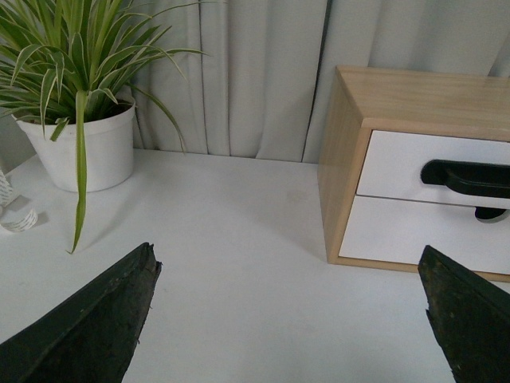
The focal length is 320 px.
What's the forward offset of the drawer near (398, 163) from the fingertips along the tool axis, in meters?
Approx. 0.234 m.

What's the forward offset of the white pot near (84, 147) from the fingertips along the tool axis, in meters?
Approx. 0.306 m.

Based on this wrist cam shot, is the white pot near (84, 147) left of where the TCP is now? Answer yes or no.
Yes

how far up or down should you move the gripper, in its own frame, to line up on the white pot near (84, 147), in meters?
Move the gripper 0.083 m down.

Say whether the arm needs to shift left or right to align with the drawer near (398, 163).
Right, that's it.

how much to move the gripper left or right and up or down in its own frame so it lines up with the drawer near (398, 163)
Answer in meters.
You'd move 0.145 m right and 0.074 m down.

